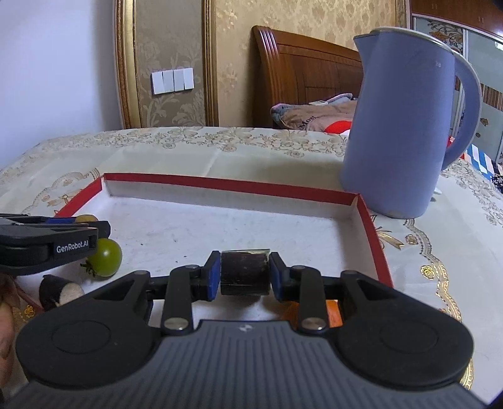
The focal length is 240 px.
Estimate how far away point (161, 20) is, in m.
0.661
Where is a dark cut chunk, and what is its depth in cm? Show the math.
Pixel: (245, 272)
Edges: (244, 249), (244, 295)
Span in the image = 295 - 249 = 46 px
True span ≈ 2.7 cm
Distance from the camera = focal length * true span / span in the image = 240 * 2.7 / 46 = 14.1 cm
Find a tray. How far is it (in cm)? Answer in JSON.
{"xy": [232, 185], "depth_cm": 25.3}
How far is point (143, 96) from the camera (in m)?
0.779
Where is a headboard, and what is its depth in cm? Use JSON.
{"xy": [308, 78], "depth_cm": 113.7}
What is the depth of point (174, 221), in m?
0.245
